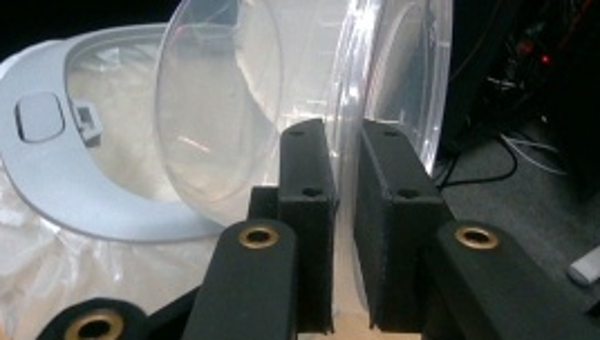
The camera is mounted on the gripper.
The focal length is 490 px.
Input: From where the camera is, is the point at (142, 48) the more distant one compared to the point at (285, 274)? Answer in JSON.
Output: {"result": true}
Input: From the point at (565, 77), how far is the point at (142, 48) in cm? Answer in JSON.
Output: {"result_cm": 183.1}
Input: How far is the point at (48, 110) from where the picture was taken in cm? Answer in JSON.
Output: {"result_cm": 24.6}
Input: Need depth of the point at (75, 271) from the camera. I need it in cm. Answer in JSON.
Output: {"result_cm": 21.7}
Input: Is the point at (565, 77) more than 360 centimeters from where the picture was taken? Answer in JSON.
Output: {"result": false}
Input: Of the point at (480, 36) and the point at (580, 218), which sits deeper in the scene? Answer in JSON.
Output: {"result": "point at (580, 218)"}
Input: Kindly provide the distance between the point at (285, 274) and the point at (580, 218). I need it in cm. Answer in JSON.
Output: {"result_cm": 186.3}
